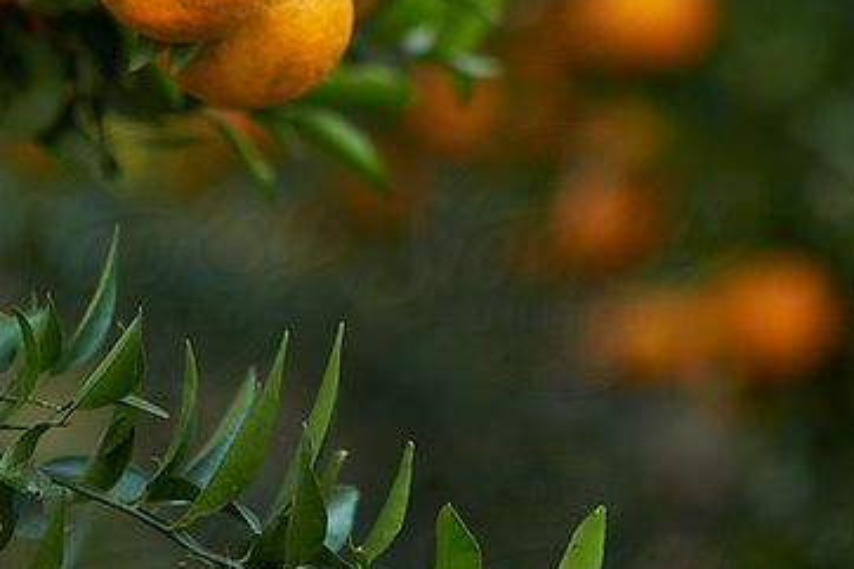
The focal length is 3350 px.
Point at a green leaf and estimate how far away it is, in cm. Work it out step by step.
Location: (241, 449)
Edge pixels: (185, 527), (286, 338)
Apparent size = √((286 - 185)² + (527 - 338)²) = 214 px
Physical size ≈ 6.2 cm
Distance = focal length · physical size / apparent size = 3350 · 6.2 / 214 = 97.1 cm
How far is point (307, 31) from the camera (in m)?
1.013
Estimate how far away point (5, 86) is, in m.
1.175
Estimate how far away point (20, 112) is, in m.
1.199
